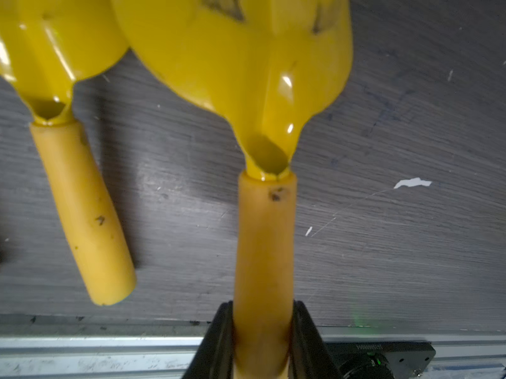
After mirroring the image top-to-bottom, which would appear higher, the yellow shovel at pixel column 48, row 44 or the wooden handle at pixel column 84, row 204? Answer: The wooden handle.
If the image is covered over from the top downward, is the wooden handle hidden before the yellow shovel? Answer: No.
